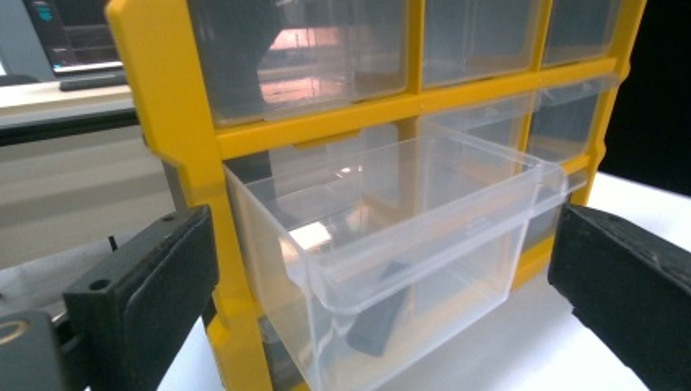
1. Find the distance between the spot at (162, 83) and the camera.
Approx. 126 mm.
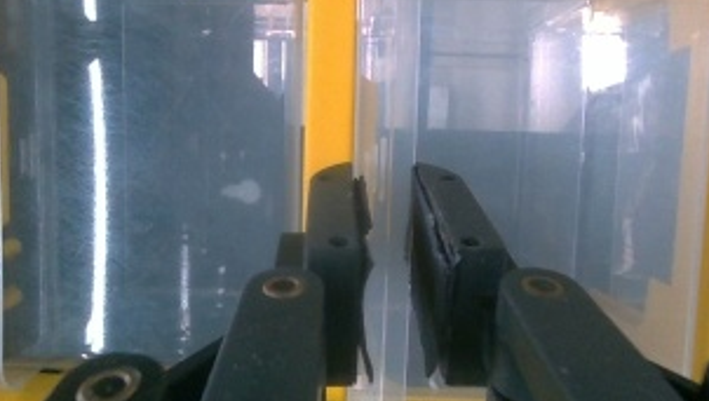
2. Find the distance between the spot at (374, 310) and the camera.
Approx. 97 mm.
